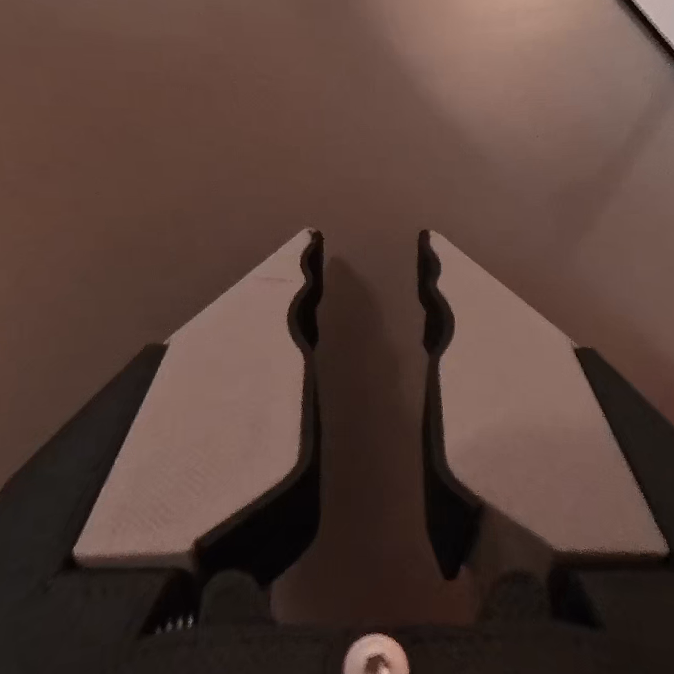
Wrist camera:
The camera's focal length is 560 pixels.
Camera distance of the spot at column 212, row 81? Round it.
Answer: 7 in.
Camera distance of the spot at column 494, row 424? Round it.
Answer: 3 in.
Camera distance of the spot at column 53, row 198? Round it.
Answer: 6 in.
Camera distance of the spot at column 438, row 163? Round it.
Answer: 7 in.
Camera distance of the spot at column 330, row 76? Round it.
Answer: 7 in.
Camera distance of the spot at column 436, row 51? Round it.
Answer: 8 in.
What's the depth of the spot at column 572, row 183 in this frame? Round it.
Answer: 8 in.
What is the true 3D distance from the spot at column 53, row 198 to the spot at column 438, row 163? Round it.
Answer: 5 in.
